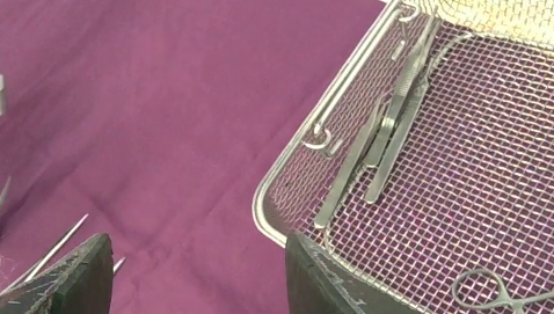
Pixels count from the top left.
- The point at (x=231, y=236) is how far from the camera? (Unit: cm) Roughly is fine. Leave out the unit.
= 39
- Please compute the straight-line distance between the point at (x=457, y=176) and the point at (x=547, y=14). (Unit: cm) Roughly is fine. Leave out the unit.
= 13
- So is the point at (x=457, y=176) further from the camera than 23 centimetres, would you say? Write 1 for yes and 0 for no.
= 1
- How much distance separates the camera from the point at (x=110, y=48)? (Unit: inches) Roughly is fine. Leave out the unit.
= 22
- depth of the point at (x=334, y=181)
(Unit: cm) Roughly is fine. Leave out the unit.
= 37
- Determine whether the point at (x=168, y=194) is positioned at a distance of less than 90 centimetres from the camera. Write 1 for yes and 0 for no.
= 1
